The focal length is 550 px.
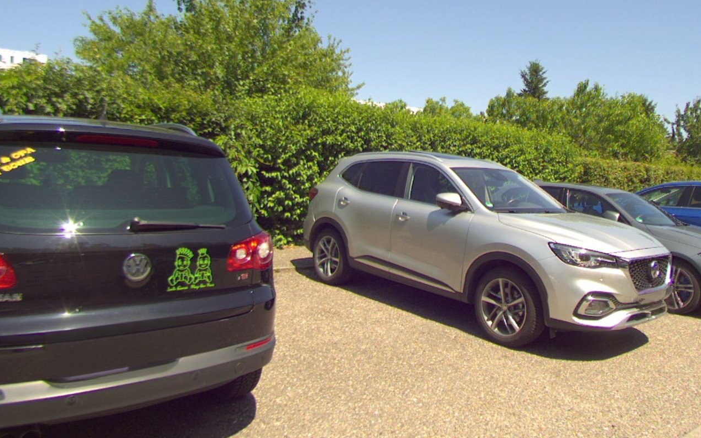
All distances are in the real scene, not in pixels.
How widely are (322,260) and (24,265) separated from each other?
481 centimetres

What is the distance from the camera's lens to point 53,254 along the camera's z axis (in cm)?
234

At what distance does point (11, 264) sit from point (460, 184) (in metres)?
3.98

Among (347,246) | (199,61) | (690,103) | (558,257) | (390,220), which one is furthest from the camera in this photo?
(690,103)

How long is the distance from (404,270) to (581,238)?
2.00m

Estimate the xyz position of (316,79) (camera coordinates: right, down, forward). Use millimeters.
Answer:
(-772, -3201, 13059)

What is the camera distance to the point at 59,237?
234cm

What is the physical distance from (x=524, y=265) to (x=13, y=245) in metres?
3.65

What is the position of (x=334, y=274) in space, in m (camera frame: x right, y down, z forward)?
(-0.18, 0.66, 6.84)

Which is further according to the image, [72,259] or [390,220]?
[390,220]

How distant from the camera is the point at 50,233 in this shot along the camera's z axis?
2366mm

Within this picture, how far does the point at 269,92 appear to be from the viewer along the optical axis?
35.0 ft

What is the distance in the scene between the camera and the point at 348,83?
46.5ft

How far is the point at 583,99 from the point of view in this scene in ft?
55.8

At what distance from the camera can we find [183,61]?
10.6 metres

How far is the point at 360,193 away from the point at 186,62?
5.94 meters

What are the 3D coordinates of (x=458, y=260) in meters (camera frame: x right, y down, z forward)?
(1.06, 0.39, 5.25)

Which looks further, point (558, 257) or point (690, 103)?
point (690, 103)

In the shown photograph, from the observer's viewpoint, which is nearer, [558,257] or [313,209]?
[558,257]

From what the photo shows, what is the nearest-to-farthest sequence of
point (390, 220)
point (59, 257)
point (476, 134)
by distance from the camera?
1. point (59, 257)
2. point (390, 220)
3. point (476, 134)

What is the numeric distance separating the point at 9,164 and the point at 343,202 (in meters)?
4.41

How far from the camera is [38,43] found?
757 cm

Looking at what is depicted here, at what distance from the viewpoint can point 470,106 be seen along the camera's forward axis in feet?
150
